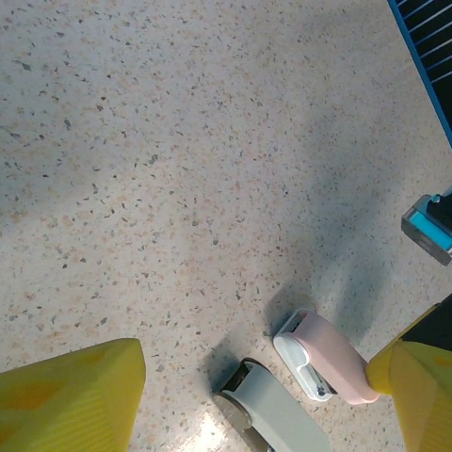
Centering the tool tip on the pink-lidded stapler seen at column 320, row 357 calls for a sideways translation of 1.3 inches right.
The alignment correction needed for the mini stapler seen at column 257, row 405 in the gripper frame is 0.2 inches left and 3.7 inches down.
The approach-axis offset between the TCP and the mini stapler seen at column 257, row 405 is 2.2 inches.
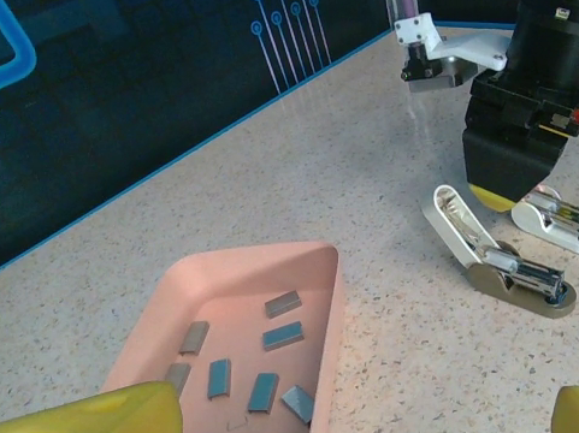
Centering the tool tip on the pink tray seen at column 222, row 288 calls for a sideways translation of 4.3 inches left.
The approach-axis offset between the TCP and the pink tray is 9.2 inches.
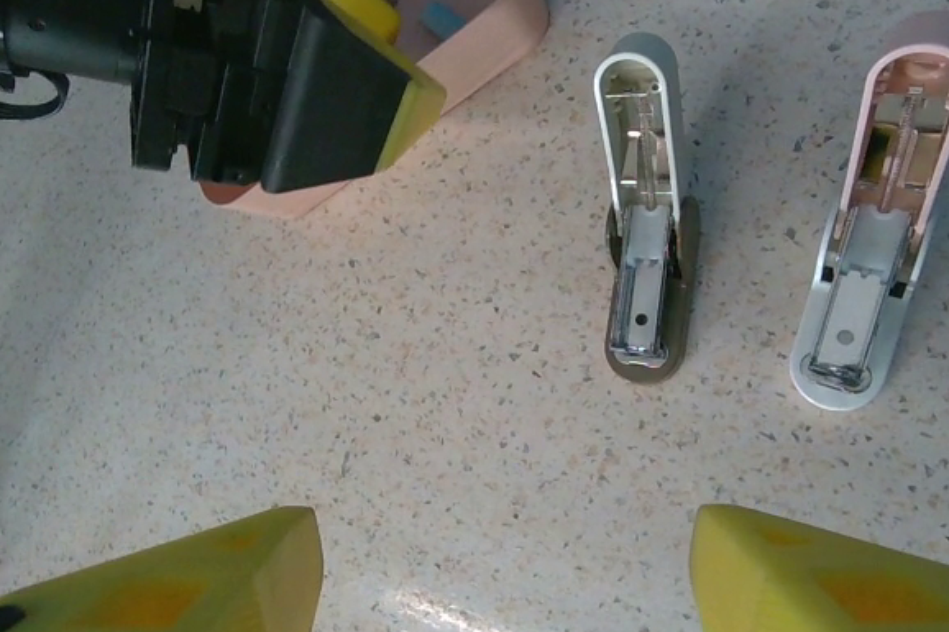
Centering the tool tip on the stapler seen at column 921, row 82 calls for a sideways translation of 3.9 inches right.
The approach-axis offset between the TCP and the stapler seen at column 921, row 82 is 3.5 inches.
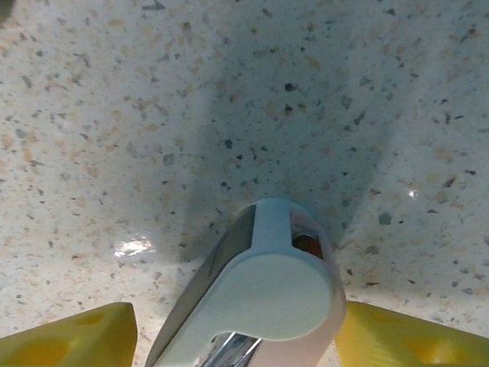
Centering the tool tip on the stapler seen at column 264, row 301 calls for a sideways translation of 0.2 inches right.
